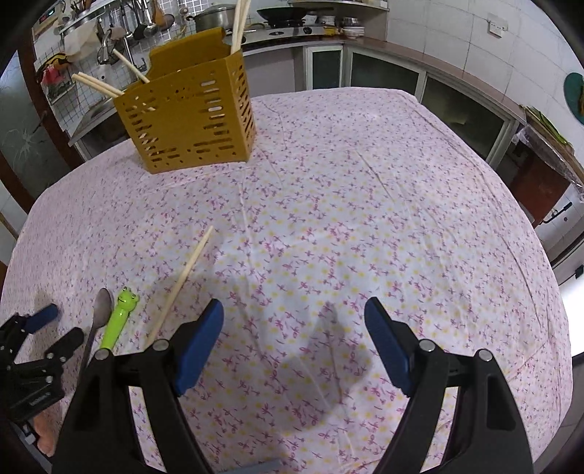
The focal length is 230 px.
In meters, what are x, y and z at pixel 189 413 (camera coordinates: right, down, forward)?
(-0.076, 0.129, 0.117)

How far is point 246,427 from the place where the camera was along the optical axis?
113 millimetres

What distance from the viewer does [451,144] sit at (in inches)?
10.45

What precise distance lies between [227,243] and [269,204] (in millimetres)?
56

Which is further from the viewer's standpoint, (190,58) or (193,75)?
(190,58)

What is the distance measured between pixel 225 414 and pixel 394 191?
0.253 metres

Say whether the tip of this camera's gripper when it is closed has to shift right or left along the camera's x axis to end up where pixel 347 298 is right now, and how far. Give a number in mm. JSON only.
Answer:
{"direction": "right", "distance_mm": 40}

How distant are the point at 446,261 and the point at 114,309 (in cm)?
30.8

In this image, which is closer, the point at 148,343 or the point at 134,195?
the point at 148,343

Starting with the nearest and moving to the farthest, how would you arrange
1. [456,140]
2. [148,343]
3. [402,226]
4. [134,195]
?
1. [148,343]
2. [402,226]
3. [134,195]
4. [456,140]

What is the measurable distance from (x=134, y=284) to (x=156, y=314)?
1.72 inches

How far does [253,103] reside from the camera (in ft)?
1.154

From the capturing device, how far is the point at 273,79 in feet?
3.294

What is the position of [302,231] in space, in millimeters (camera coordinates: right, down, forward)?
(9, -7, 196)

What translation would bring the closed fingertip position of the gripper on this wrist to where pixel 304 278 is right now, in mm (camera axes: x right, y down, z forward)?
(9, -6, 43)

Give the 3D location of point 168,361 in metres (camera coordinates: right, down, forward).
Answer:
(-0.045, 0.044, 0.064)

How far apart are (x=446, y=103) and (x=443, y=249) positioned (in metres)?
1.167

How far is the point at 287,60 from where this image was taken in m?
0.949

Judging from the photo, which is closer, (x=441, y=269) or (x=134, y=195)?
(x=441, y=269)

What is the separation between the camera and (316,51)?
93.2 cm

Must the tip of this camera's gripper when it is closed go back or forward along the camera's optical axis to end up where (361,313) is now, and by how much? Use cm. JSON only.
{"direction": "forward", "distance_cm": 2.6}

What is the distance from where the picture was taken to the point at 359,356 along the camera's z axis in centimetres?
13.8

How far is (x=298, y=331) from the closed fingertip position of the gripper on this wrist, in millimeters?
36

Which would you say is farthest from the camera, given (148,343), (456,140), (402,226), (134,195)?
(456,140)

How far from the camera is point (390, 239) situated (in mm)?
186

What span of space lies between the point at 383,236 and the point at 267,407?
0.167 meters

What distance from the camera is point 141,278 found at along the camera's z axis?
18.0cm
